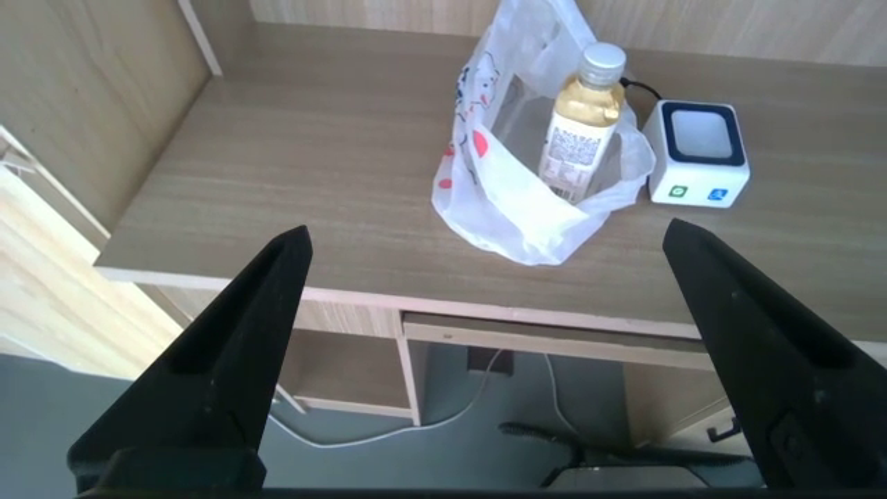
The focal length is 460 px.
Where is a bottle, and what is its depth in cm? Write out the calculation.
Location: (589, 101)
Opposite edges: (553, 109), (613, 132)
Size in the image = sqrt((613 - 553)^2 + (132 - 109)^2) = 64 px
Real size ≈ 5.9 cm
Depth = focal length * real size / size in the image = 460 * 5.9 / 64 = 42.4 cm
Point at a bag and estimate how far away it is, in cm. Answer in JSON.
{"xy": [494, 201], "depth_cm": 45.8}
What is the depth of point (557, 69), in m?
0.584
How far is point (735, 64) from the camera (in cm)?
68.7
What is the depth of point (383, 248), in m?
0.489
